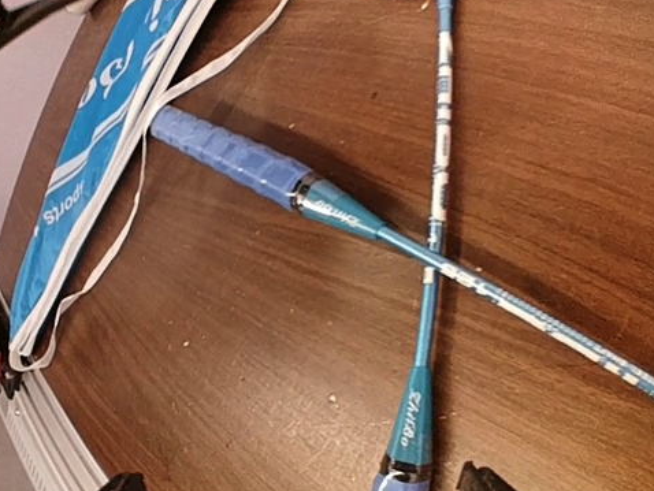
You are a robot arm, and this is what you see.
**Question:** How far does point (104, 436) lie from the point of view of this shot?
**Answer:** 341 mm.

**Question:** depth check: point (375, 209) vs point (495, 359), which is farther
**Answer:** Point (375, 209).

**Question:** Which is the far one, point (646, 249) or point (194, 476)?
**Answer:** Point (194, 476).

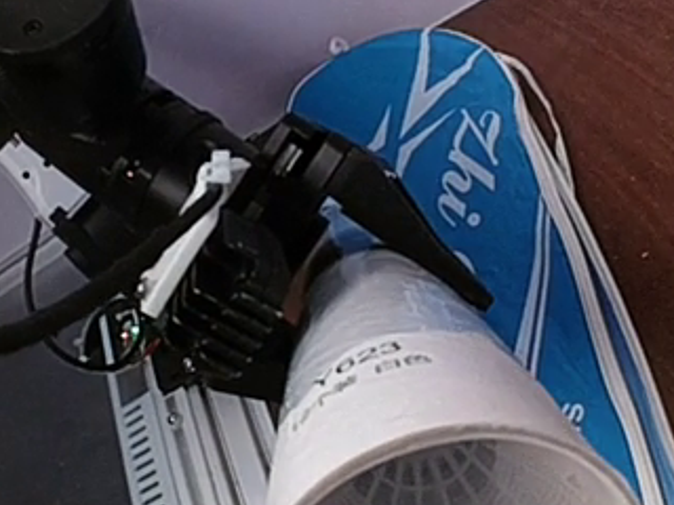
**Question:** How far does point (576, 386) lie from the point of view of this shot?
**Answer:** 428 mm.

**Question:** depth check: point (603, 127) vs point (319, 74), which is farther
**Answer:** Point (319, 74).

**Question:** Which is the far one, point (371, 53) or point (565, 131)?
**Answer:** Point (371, 53).

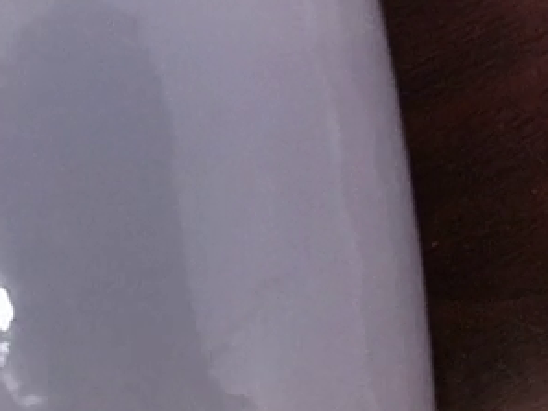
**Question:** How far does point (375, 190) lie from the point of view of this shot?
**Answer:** 63 mm.

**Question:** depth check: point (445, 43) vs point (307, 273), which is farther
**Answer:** Point (445, 43).

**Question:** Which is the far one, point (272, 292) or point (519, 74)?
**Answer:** Point (519, 74).

